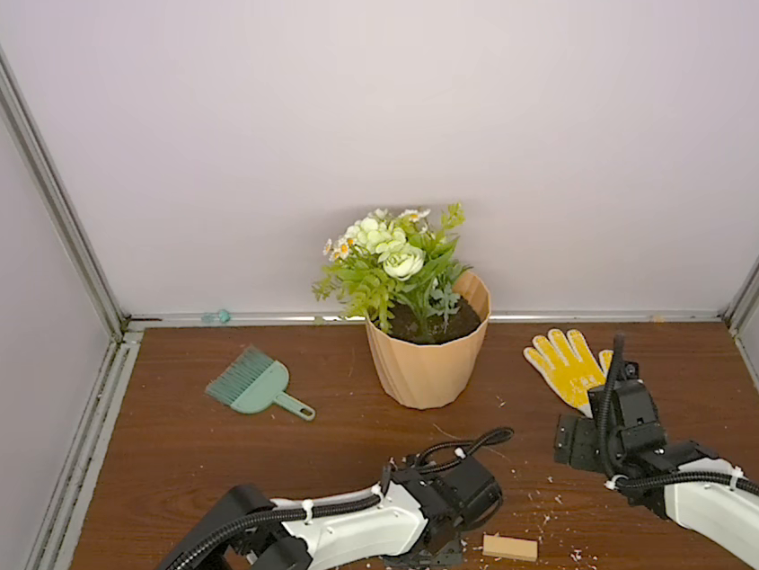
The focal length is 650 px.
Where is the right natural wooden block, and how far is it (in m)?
(516, 547), 0.932 m
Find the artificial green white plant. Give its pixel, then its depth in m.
(410, 280), 0.876 m
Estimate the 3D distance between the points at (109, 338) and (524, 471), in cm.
82.8
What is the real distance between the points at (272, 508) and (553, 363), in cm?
75.3
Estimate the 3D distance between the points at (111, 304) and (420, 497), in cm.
82.6
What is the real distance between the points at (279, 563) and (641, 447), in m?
0.424
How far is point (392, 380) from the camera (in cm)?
105.1
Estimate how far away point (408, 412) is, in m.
1.099
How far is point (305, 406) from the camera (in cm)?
110.2
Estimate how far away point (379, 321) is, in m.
0.983
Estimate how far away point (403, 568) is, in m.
0.833
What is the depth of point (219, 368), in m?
1.156
